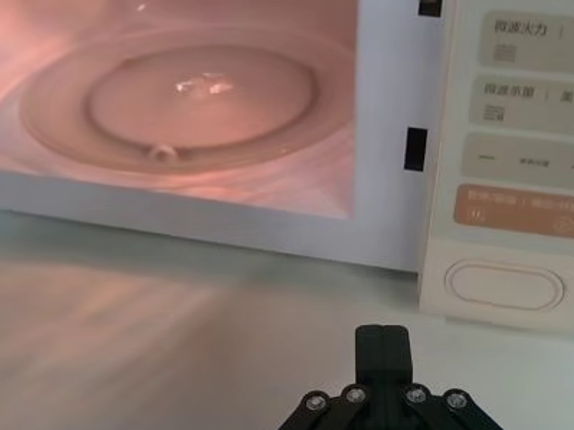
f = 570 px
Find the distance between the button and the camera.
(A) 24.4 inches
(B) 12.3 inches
(B) 12.3 inches
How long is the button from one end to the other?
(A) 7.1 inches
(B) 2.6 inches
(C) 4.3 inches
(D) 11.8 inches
(B) 2.6 inches
